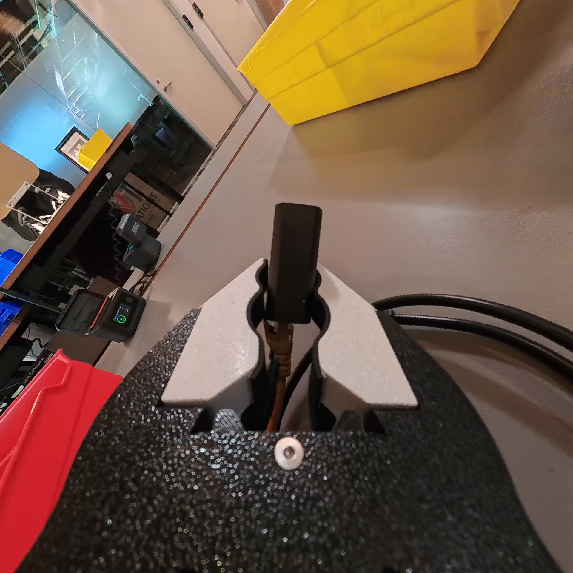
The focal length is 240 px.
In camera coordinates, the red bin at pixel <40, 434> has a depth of 0.14 m.
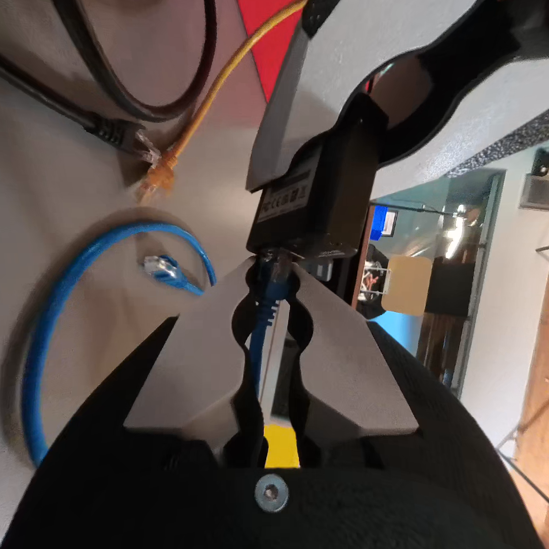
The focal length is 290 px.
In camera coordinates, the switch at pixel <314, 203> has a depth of 0.10 m.
